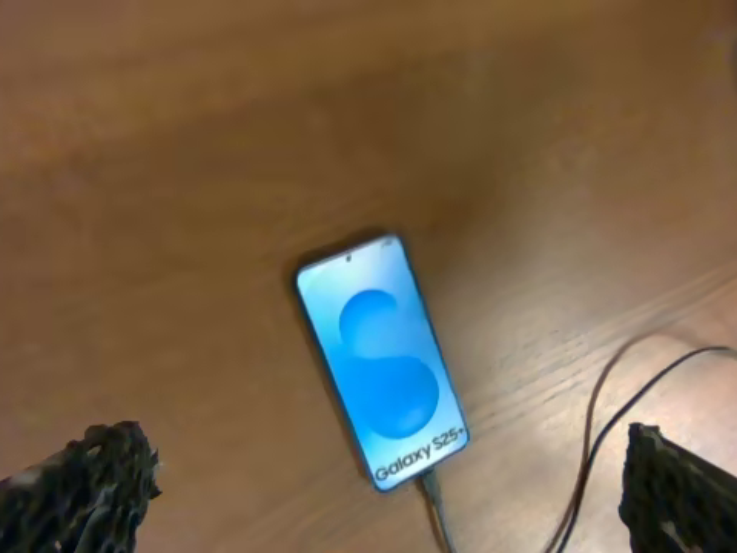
Relative to the camera, point (37, 120) sits at a depth of 267 mm.
Point (338, 390) appears at a camera distance of 317 mm.
Point (344, 59) lies at roughly 319 mm from the camera.
As far as I can tell, point (206, 392) is 297 mm from the camera.
